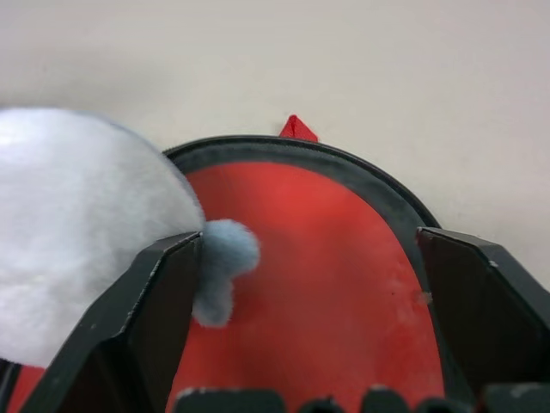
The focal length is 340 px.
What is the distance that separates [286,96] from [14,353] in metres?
0.172

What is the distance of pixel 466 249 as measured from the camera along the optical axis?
0.076m

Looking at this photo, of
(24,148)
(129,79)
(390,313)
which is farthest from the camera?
(129,79)

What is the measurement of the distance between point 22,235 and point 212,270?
0.049 m

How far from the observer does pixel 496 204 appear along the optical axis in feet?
0.489

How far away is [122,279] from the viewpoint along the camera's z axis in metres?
0.067

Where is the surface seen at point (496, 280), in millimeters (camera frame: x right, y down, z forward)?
(45, 15, 67)

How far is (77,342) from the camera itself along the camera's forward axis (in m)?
0.056

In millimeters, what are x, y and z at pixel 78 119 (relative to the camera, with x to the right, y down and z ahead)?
(-49, -22, 86)

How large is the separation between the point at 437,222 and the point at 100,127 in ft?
0.430

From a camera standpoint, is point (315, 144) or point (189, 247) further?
point (315, 144)

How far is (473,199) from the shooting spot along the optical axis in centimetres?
15.1

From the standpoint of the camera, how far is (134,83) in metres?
0.218

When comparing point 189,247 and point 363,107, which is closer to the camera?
point 189,247

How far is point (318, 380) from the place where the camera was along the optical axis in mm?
110

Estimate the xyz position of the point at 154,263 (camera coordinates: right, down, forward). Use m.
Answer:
(-0.025, 0.012, 0.071)

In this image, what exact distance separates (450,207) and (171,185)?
0.120 m

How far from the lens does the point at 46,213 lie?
0.258ft

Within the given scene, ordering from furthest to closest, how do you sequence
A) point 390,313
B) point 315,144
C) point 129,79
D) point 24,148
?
point 129,79, point 315,144, point 390,313, point 24,148

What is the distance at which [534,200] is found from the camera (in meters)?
0.148

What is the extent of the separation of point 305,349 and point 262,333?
0.052 ft

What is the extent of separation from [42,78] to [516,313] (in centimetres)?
28.5
